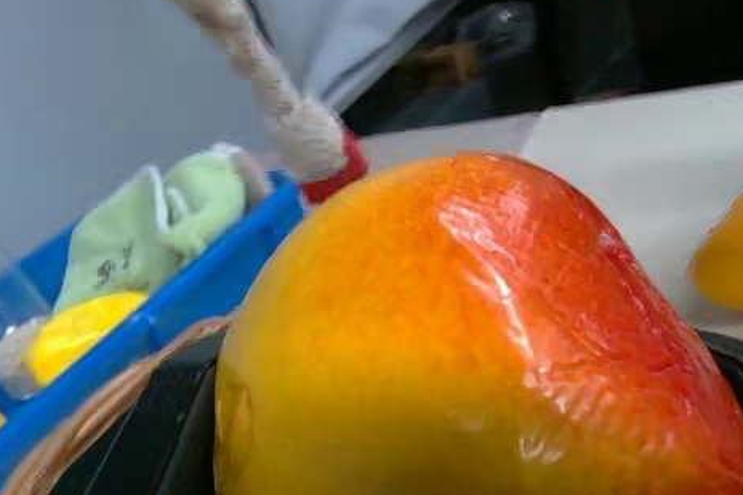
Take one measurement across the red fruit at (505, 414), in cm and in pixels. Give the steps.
True size ~ 5.9 cm
Edge pixels: (216, 414), (742, 414)
Size in the image = 742 - 216 = 526 px
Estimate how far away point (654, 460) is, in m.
0.060
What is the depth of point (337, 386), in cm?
6.2
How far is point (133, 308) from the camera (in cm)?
40.6
